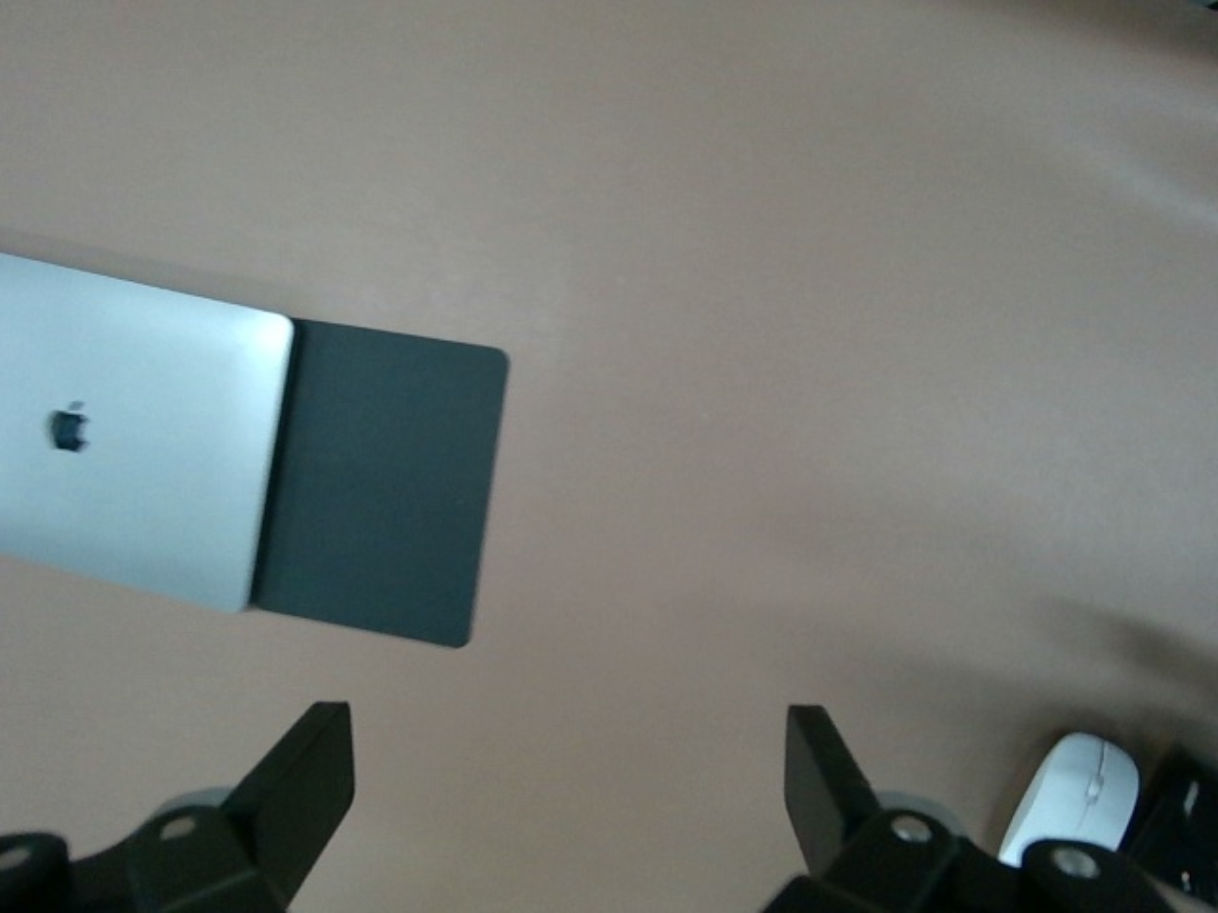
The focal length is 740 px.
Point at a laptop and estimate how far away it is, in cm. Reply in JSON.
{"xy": [141, 394], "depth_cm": 50.6}
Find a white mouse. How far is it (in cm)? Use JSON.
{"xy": [1080, 797], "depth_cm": 45.7}
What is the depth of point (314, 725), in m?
0.14
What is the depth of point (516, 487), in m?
0.50
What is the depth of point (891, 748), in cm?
49.0
